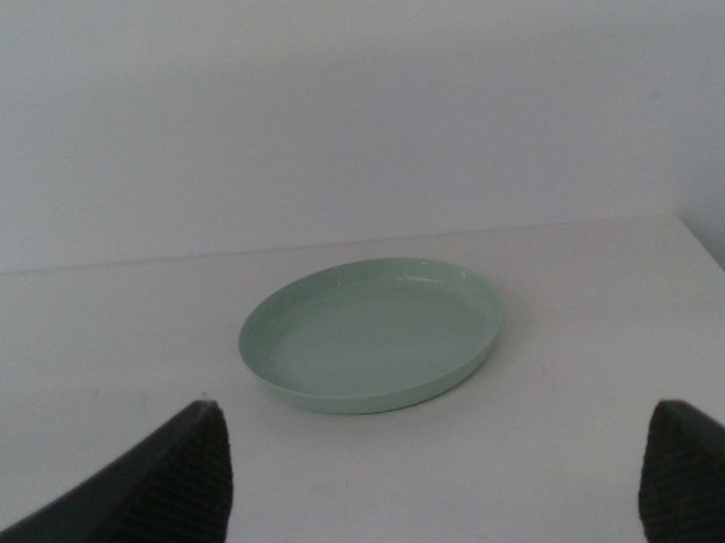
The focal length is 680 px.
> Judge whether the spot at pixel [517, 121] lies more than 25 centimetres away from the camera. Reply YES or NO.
YES
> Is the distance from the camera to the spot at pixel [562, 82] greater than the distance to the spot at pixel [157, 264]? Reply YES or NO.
NO
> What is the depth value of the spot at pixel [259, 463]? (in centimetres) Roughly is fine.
38
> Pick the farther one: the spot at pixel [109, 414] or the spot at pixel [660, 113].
spot at pixel [660, 113]
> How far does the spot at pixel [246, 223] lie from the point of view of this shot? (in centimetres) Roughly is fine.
65
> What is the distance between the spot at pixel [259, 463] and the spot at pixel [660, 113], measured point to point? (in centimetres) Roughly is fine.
44
